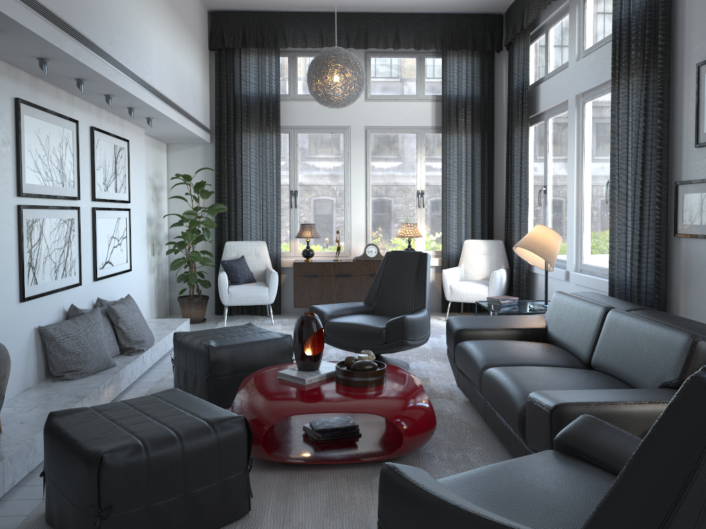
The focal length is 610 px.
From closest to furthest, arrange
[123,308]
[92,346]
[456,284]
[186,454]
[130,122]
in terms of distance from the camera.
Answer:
[186,454] < [92,346] < [123,308] < [130,122] < [456,284]

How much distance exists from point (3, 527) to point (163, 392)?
698 mm

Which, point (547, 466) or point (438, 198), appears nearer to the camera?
point (547, 466)

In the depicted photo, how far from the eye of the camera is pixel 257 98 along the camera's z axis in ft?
21.6

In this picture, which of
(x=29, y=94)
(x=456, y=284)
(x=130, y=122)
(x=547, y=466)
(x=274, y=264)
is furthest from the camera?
(x=274, y=264)

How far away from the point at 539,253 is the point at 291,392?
2.23 m

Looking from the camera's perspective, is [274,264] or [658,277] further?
[274,264]

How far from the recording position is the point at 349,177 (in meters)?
6.82

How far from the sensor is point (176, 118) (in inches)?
203

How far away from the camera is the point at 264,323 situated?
6.17m

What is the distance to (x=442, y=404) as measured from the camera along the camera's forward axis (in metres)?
3.50

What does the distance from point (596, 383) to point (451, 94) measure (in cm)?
459

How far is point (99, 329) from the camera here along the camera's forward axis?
12.4 feet

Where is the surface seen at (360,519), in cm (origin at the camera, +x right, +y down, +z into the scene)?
(3, 100, 218)

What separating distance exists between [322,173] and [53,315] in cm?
368

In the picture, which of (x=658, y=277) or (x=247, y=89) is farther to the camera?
(x=247, y=89)

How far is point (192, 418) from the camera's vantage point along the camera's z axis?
217cm

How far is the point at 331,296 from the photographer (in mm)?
6371

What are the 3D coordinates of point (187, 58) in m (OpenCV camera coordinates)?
(-1.51, -1.66, 5.60)

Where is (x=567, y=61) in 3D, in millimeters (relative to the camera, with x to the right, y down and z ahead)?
(1872, -1556, 5325)

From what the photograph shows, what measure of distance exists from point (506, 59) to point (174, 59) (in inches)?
145

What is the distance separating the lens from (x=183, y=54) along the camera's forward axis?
5.43m

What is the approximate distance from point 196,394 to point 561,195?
3698 millimetres
